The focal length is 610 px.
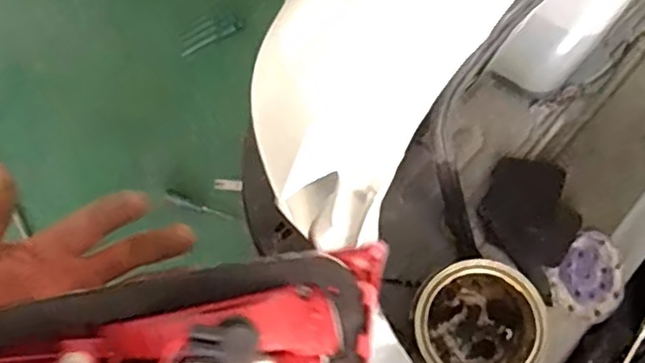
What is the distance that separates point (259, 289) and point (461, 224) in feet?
2.17

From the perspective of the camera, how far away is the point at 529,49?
39.65 inches

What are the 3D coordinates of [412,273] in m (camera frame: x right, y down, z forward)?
(0.139, 0.143, 0.955)

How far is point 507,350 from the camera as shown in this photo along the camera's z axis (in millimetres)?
882

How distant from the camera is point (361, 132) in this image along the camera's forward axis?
0.49 m

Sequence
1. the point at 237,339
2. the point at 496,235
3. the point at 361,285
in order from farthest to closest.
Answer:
the point at 496,235
the point at 361,285
the point at 237,339

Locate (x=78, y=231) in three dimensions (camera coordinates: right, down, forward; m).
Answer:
(-0.141, 0.029, 0.353)

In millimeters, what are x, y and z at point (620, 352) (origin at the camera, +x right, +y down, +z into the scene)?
(449, 258, 925)

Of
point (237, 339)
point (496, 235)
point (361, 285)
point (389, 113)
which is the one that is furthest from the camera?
point (496, 235)

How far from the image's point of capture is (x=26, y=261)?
347 millimetres

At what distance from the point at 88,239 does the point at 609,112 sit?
970 millimetres

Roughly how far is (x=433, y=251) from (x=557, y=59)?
1.218ft

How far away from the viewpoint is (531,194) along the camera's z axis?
3.116 feet

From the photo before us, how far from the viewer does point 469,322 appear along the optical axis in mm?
898

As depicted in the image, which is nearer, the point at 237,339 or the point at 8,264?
the point at 237,339

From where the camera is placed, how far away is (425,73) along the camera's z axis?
475mm

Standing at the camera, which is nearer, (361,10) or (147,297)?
(147,297)

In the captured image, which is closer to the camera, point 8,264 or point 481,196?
point 8,264

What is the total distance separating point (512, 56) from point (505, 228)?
0.942 ft

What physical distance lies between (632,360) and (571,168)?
0.32 meters

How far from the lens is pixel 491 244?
96.6 cm

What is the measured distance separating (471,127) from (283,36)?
24.43 inches

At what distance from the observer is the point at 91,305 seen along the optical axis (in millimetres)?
280
